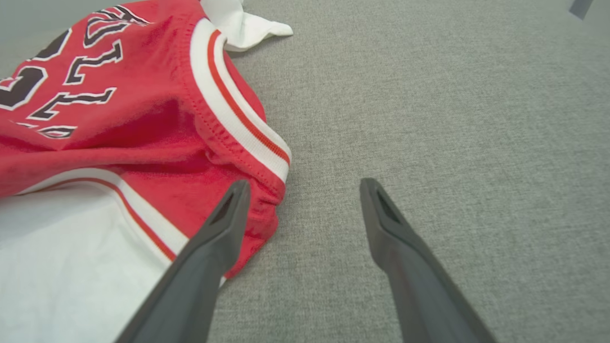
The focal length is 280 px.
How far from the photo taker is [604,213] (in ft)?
0.443

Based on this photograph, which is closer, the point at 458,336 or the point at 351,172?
the point at 458,336

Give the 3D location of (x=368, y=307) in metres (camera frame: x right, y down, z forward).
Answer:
(0.028, 0.059, 0.123)

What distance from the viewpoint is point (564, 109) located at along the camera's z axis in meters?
0.174

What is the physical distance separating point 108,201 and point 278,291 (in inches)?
4.36

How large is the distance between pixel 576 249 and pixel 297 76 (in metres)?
0.186

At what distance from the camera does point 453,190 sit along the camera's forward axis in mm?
148

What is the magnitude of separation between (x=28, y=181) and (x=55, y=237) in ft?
0.111

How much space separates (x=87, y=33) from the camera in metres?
0.183

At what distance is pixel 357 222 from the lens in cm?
14.2

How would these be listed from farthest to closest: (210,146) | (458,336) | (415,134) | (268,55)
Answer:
(268,55) > (415,134) > (210,146) > (458,336)

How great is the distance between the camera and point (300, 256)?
0.136m

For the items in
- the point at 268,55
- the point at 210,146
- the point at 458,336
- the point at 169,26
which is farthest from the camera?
the point at 268,55

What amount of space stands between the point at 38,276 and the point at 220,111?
132 mm

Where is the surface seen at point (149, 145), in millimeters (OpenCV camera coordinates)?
(-81, -14, 140)

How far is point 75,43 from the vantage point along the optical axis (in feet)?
0.620

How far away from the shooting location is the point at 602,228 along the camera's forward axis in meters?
0.131

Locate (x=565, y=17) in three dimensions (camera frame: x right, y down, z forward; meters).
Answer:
(0.234, -0.138, 0.243)

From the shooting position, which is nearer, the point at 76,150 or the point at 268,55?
the point at 76,150

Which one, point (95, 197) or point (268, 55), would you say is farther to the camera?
point (268, 55)

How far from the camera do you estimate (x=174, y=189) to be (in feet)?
0.438

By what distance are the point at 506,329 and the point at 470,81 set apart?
153 mm

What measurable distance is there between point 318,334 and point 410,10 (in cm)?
28.1
